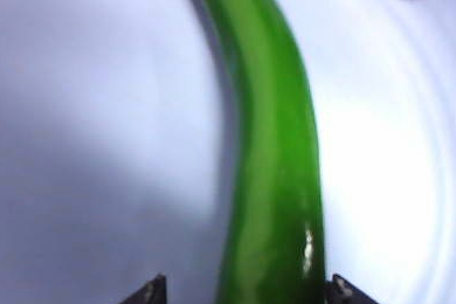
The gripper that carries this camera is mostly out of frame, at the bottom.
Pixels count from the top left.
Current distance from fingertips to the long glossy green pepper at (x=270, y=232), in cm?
Estimated at 3.4 cm.
